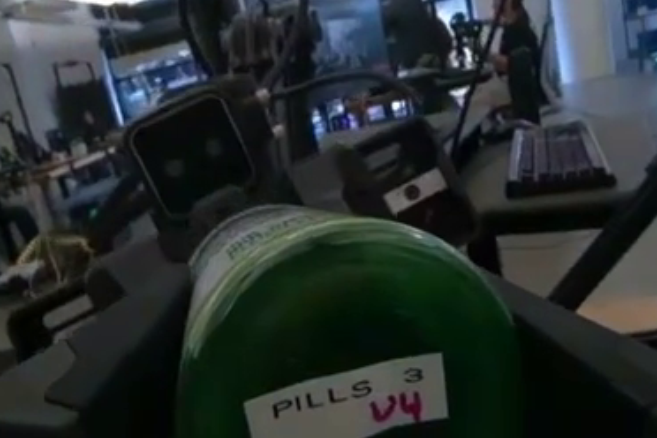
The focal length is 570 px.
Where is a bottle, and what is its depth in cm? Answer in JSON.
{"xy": [350, 385], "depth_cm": 7.5}
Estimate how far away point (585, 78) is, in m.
5.113
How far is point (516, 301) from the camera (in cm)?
8.8
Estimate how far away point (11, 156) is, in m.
4.321
